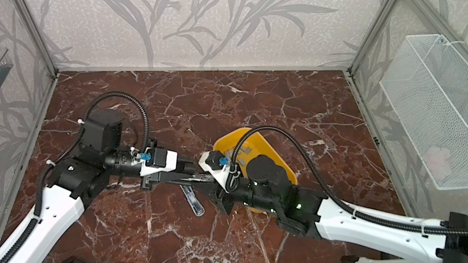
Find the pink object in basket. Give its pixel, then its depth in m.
(439, 159), 0.745 m
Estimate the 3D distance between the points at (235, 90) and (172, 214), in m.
0.509
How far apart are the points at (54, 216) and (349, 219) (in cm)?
47.4
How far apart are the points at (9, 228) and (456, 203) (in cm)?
118.0
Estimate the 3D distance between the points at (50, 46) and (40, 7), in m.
0.169
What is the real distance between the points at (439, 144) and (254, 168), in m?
0.563
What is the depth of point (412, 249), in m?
0.458
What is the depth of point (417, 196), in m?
0.947
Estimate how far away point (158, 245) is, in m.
0.830
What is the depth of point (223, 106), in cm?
113.0
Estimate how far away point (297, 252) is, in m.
0.819
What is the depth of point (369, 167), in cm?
97.7
